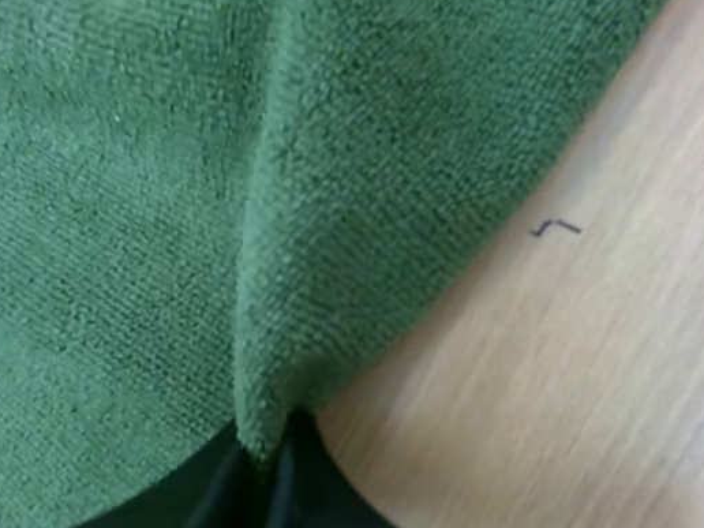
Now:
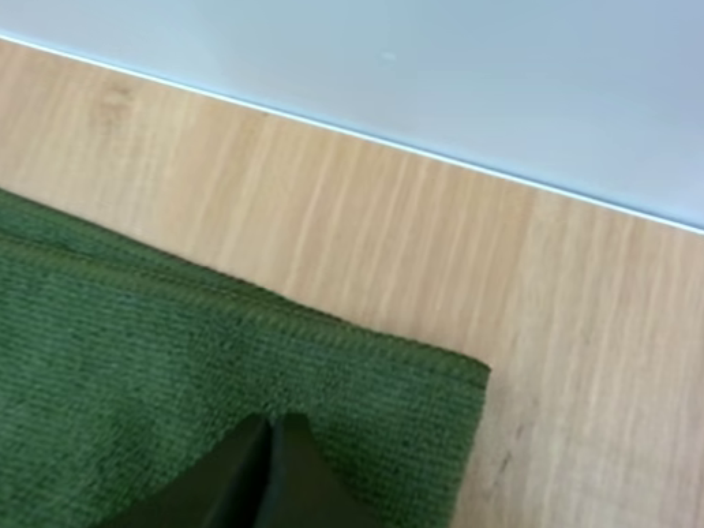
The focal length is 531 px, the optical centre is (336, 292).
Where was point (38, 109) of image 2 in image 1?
out of view
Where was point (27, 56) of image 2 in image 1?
out of view
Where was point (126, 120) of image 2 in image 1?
out of view
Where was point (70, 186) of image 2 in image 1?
out of view
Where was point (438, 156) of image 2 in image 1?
out of view
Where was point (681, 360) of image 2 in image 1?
out of view
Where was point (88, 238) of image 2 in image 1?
out of view
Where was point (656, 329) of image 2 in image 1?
out of view
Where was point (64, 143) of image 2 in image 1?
out of view
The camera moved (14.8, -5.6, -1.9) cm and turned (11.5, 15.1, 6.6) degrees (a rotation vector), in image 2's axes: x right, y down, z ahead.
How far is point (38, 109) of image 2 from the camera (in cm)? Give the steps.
Match in image 1: out of view, so can't triangulate
Depth ≈ 16.1 cm
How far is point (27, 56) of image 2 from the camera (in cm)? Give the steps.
Match in image 1: out of view, so can't triangulate
Depth ≈ 16.6 cm
